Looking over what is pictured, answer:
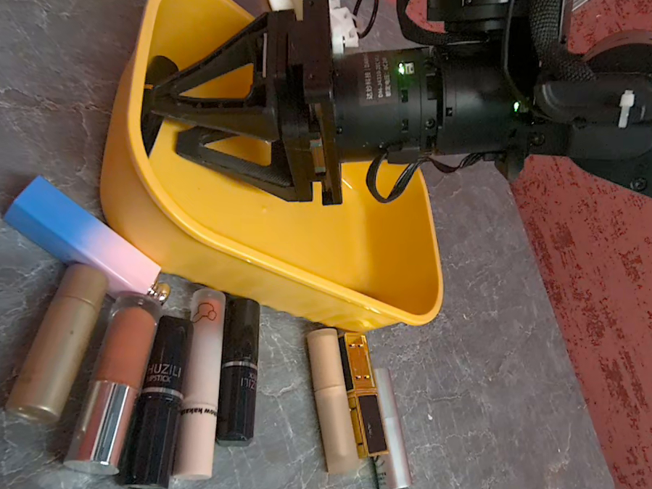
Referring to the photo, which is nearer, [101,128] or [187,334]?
[187,334]

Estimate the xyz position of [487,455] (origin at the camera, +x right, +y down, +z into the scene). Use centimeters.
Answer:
(14.8, 18.3, 44.7)

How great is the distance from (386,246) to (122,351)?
0.23m

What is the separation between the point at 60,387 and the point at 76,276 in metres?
0.05

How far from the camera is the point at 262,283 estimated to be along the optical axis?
0.907ft

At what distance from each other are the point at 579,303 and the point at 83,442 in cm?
74.6

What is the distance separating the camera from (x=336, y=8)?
31.7 cm

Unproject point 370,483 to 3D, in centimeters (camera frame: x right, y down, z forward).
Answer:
(3.1, 15.4, 33.2)

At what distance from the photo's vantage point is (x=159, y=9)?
0.889 feet

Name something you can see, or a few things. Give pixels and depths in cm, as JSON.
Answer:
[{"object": "yellow-orange storage box", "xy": [277, 268], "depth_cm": 25.5}, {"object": "blue-pink case", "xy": [81, 234], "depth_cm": 23.3}]

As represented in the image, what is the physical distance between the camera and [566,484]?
1.776ft

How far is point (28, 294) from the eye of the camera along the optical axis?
0.740 feet

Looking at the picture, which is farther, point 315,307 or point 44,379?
point 315,307

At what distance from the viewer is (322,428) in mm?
313

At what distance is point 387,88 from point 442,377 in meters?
0.28

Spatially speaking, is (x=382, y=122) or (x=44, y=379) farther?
(x=382, y=122)

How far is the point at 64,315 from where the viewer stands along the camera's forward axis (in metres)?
0.21

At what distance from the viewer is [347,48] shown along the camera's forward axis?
11.58 inches
